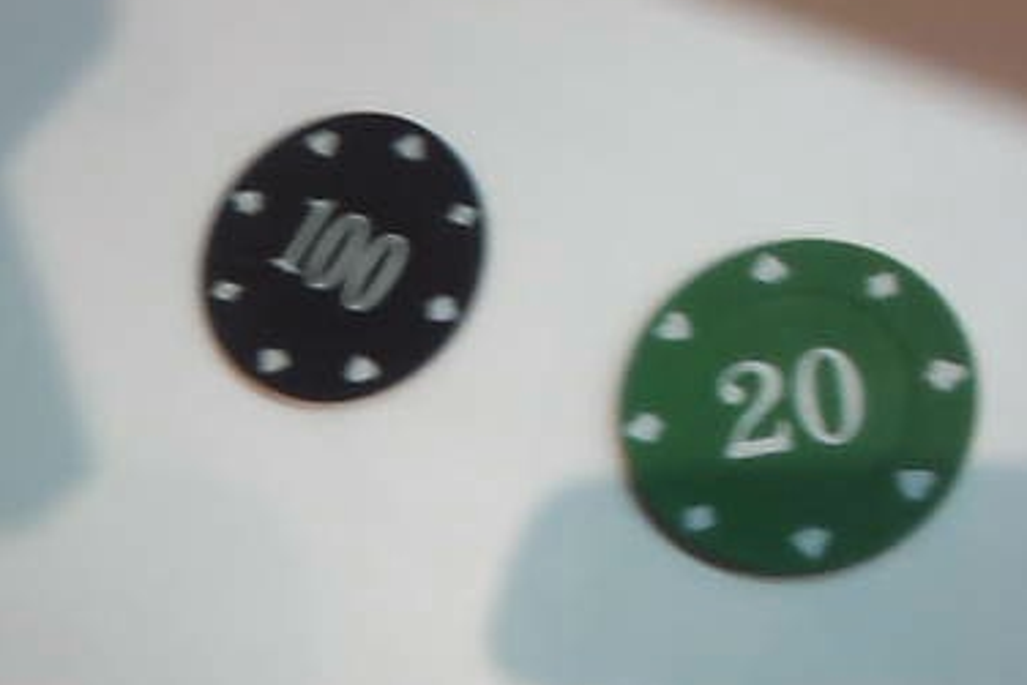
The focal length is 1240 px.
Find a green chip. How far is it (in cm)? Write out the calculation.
Location: (798, 402)
Edges: (621, 407), (973, 407)
Apparent span = 973 − 621 = 352 px
Actual span ≈ 3.8 cm
Depth = focal length × actual span / apparent span = 1240 × 3.8 / 352 = 13.4 cm
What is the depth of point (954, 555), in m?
0.133
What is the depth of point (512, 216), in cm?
15.5
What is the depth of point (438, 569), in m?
0.149
